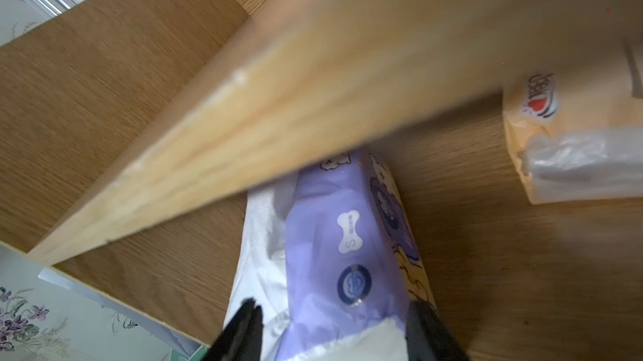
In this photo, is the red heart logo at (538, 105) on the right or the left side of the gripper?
Right

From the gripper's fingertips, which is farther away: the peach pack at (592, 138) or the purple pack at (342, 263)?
The peach pack

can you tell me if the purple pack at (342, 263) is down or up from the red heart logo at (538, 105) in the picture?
Down

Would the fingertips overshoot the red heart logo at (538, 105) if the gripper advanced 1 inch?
No

